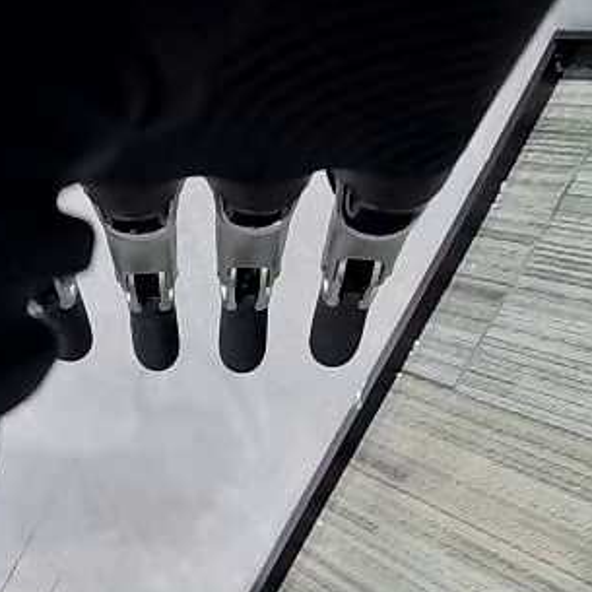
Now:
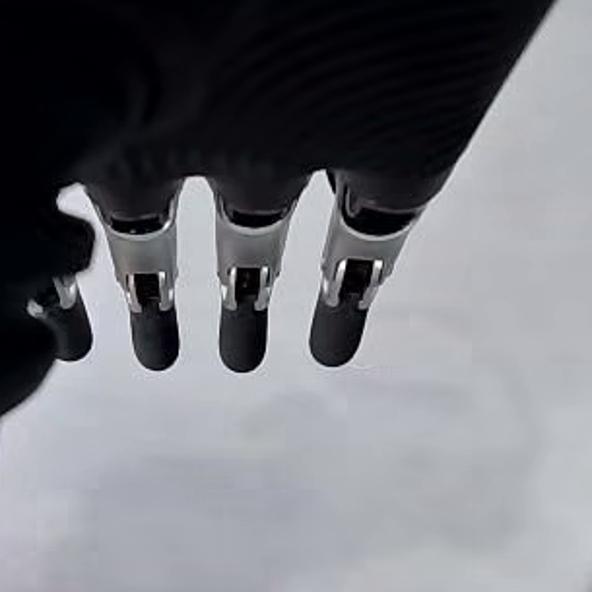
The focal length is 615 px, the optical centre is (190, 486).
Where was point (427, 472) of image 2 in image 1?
[104, 458]
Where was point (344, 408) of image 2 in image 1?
hidden
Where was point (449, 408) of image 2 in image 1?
[121, 400]
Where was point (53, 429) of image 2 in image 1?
out of view
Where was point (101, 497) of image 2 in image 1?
out of view
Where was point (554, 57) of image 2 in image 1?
hidden
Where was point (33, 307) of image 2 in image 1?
on the gripper
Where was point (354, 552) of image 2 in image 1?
[35, 532]
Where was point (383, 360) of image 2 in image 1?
hidden
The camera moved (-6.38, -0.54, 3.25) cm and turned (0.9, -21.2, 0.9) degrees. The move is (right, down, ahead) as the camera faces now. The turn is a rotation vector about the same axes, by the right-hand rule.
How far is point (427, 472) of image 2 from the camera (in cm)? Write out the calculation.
Same point in image 1: (104, 458)
Lens distortion: small
Without the rotation = (104, 458) rotated by (-0.9, 21.2, -0.9) degrees = (334, 467)
Disparity in x = 334 - 427 = -93 px
Pixels from centre = 334 - 190 = 144 px
Depth = (focal length × move right - pixels from centre × move ahead) / disparity = (615 × (-6.38) - 144 × 3.25) / (-93) = (-3923.7 - 468) / (-93) = -4391.7 / (-93) = 47.2 cm
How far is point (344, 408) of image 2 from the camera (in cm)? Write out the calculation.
Same point in image 1: hidden, so can't triangulate
Estimated depth ≈ 42.3 cm
